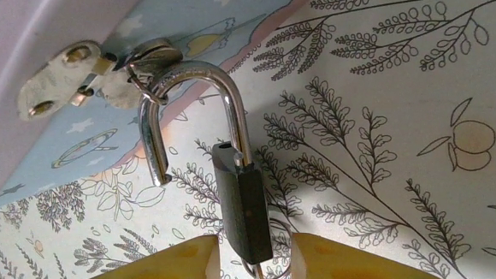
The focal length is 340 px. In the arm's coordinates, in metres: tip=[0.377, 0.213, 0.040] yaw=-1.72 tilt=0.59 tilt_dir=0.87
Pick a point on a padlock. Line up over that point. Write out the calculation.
Padlock: at (242, 209)
Going straight down, the gripper lands at: (257, 248)
Error right in the image: about -0.003 m
Error up in the image: about 0.012 m
Image right, in the arm's axes = (cos(yaw), sin(yaw)) = (cos(-1.72), sin(-1.72)) = (-0.149, -0.989)
Image up, in the arm's axes = (-sin(yaw), cos(yaw)) = (0.989, -0.149)
Move = error right * image right + error up * image up = -0.003 * (-0.149, -0.989) + 0.012 * (0.989, -0.149) = (0.012, 0.001) m
Target = tip + move = (0.377, 0.213) + (0.012, 0.001) = (0.389, 0.214) m
Distance to move = sqrt(0.012^2 + 0.001^2) = 0.012 m
Lined up to begin with (within 0.02 m)? 0.012 < 0.02, so yes
